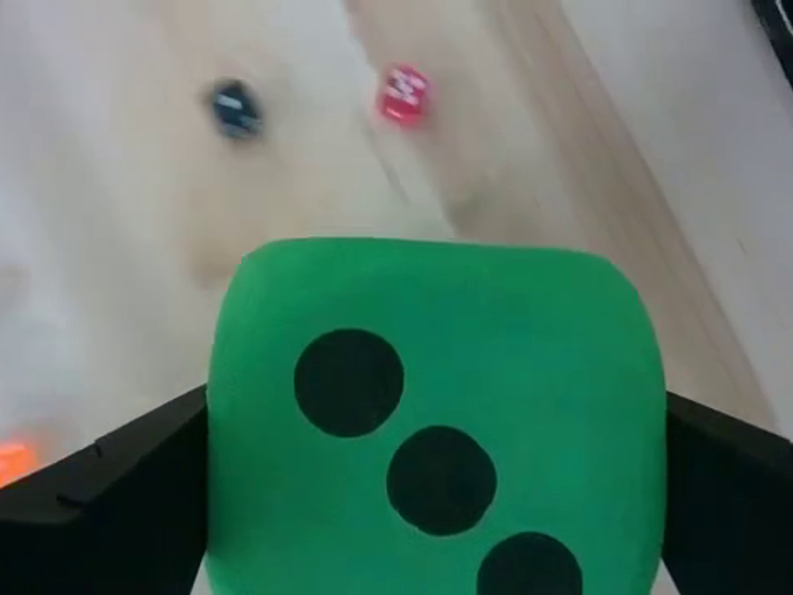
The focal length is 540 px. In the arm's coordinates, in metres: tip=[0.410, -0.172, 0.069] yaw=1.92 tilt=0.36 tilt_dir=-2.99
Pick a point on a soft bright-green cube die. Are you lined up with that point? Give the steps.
Soft bright-green cube die: at (435, 447)
Going straight down, the gripper lands at: (427, 395)
Error right in the image ≈ -0.004 m
Error up in the image ≈ -0.003 m
Image right, in the arm's axes = (cos(yaw), sin(yaw)) = (cos(1.92), sin(1.92)) = (-0.342, 0.940)
Image up, in the arm's axes = (-sin(yaw), cos(yaw)) = (-0.940, -0.342)
Move = error right · image right + error up · image up = -0.004 · (-0.342, 0.940) + (-0.003) · (-0.940, -0.342) = (0.004, -0.003) m
New position = tip + move = (0.410, -0.172) + (0.004, -0.003) = (0.414, -0.175) m
Distance to move = √(0.004² + (-0.003)²) = 0.005 m
Lined up (within 0.02 m)? 0.005 < 0.02, so yes
